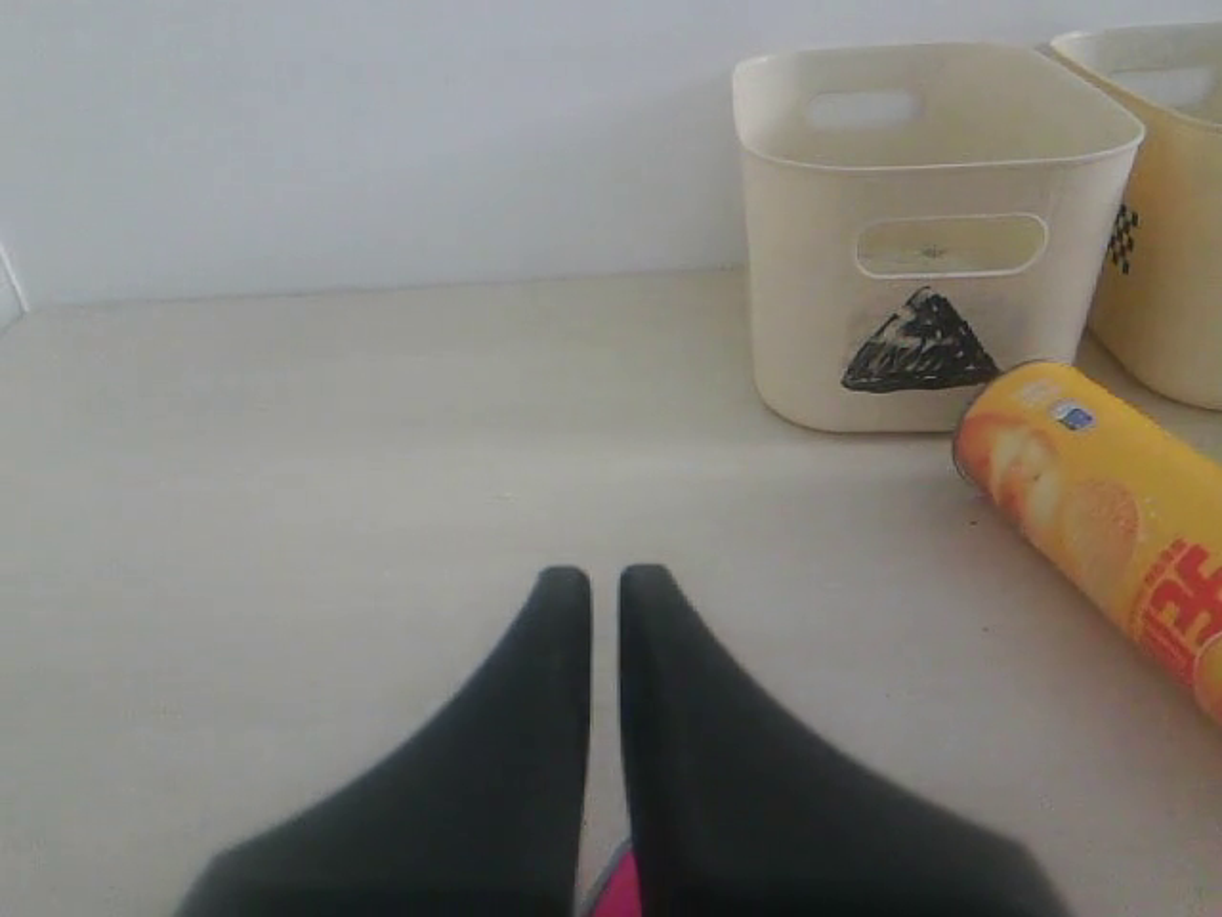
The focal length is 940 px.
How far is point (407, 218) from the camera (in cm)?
66.8
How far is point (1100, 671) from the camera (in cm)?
34.8
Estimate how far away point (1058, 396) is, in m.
0.386
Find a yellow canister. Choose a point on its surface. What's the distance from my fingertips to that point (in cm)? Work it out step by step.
Where the fingertips would meet: at (620, 667), depth ≈ 12.0 cm
Yellow canister: at (1108, 518), depth ≈ 33.9 cm
Ahead = object depth - fingertip depth = 33.9 - 12.0 = 21.9 cm
Right of the fingertips ≈ 17.7 cm
Down from the fingertips ≈ 0.5 cm
Total distance = sqrt(ahead^2 + right^2 + down^2) = sqrt(21.9^2 + 17.7^2 + 0.5^2) = 28.2 cm
